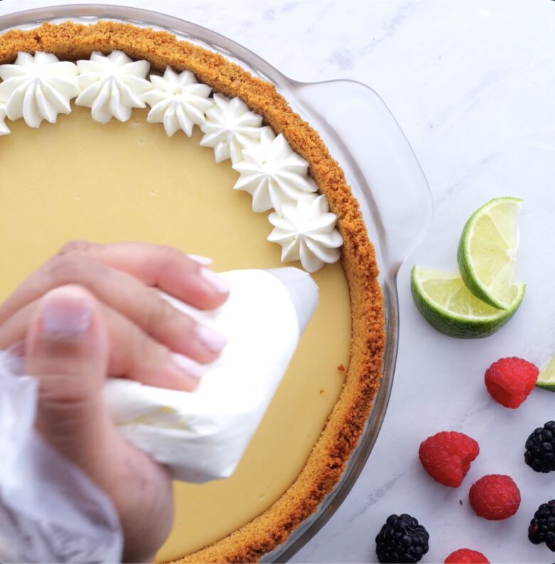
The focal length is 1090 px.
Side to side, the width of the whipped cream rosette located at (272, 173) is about 1.2 inches.
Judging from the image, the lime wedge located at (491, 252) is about 1.9 inches long.
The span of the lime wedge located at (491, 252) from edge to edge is 1.0 inches.
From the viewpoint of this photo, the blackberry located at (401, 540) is 19.2 inches away.
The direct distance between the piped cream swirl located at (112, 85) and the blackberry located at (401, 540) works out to 9.2 inches.
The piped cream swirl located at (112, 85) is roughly 1.2 inches across.
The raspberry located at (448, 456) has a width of 1.0 inches.
